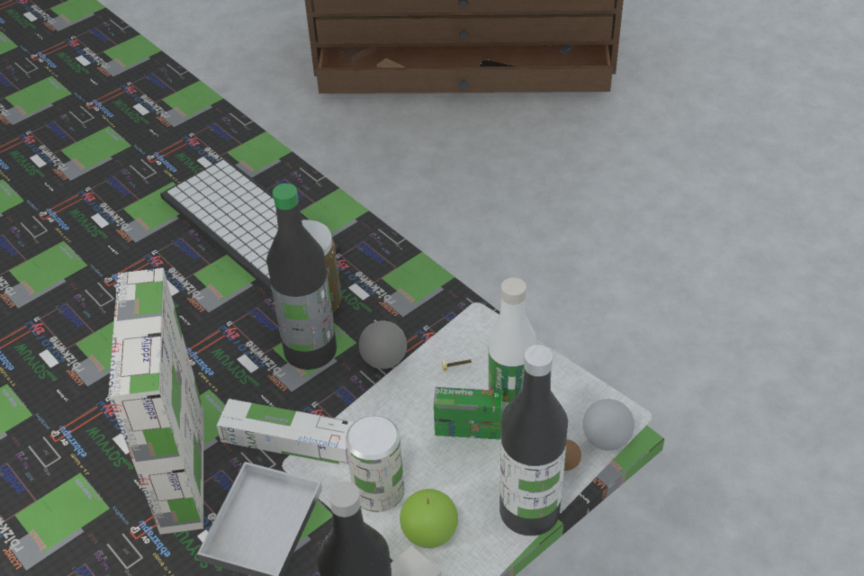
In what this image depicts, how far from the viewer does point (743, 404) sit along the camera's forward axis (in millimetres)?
2510

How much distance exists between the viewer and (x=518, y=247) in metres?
2.86

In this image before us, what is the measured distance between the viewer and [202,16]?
361.3 centimetres

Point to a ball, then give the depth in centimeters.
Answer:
(608, 424), 146.8 centimeters

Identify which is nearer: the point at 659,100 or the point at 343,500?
the point at 343,500

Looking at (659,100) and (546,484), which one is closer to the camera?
(546,484)

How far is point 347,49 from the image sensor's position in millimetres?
3390

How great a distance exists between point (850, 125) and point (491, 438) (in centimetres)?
204.4

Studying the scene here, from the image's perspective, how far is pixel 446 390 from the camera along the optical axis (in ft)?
4.92

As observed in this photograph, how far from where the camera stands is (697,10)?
11.669ft

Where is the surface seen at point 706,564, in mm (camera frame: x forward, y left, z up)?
(2245, -533, -538)

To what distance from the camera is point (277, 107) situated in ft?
10.77

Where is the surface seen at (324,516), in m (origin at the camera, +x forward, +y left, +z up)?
(1.457, 0.136, -0.288)

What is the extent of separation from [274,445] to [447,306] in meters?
0.34

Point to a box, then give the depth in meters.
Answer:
(157, 400), 1.260 meters

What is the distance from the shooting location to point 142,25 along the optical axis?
358.8 cm

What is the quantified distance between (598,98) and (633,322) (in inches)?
33.48

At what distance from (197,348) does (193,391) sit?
0.548 feet

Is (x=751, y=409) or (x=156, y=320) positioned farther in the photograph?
(x=751, y=409)
